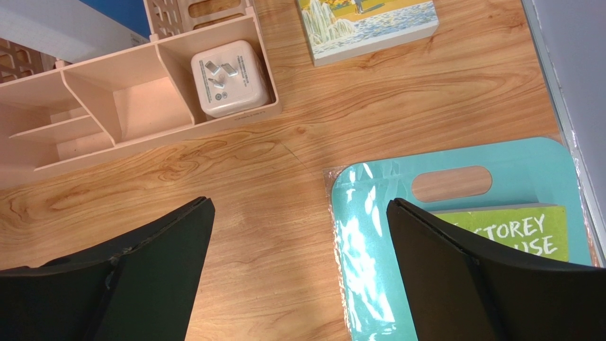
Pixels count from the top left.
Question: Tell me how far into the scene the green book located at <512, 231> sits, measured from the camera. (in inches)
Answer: I'd say 11.2 inches.

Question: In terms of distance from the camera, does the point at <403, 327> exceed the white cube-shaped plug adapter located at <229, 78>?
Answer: Yes.

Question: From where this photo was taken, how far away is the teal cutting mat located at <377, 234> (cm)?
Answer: Roughly 31.7 centimetres from the viewpoint.

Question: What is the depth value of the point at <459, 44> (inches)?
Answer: About 12.7 inches.

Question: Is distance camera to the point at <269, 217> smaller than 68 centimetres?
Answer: Yes.

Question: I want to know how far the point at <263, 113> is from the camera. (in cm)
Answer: Around 29.7 centimetres.

